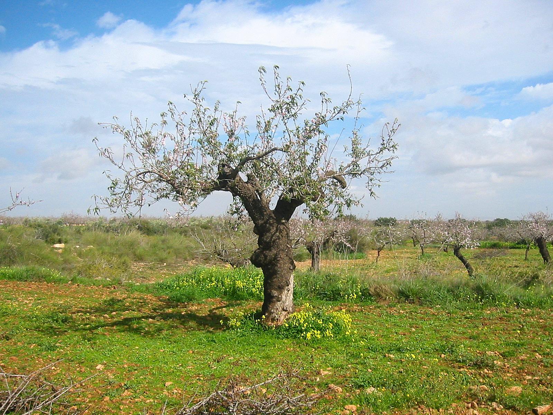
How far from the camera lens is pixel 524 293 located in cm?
971

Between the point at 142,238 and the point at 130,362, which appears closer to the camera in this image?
the point at 130,362

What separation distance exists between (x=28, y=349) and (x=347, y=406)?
4515 mm

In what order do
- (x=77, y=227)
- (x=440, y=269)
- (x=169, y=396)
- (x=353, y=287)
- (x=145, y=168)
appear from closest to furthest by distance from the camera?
(x=169, y=396) → (x=145, y=168) → (x=353, y=287) → (x=440, y=269) → (x=77, y=227)

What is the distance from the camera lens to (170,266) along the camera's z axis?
873 inches

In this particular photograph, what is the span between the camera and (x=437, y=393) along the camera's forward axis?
450 cm

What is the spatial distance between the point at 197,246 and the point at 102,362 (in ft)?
62.1

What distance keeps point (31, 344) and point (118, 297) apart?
3.51m

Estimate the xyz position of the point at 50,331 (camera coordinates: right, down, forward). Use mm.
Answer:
(-3658, 2007, 7027)

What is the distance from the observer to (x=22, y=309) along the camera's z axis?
27.5 ft

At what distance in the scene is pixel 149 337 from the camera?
6.99 m

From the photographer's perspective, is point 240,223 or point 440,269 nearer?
point 240,223

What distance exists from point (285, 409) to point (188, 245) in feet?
74.9

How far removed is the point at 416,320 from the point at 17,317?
734 centimetres

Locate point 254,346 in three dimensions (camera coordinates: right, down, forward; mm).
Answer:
(-334, 2084, 6500)

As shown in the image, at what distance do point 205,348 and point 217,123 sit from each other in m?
3.48

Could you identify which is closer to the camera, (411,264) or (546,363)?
(546,363)

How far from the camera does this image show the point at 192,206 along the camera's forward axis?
6770 mm

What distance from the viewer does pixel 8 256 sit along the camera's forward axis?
16.1m

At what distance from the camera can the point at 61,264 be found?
17453mm

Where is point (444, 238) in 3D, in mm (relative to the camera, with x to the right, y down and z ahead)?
(6122, 1114, 15797)

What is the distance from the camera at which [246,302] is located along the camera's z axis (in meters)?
9.80

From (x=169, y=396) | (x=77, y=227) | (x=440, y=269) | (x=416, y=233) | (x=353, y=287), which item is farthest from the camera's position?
(x=77, y=227)
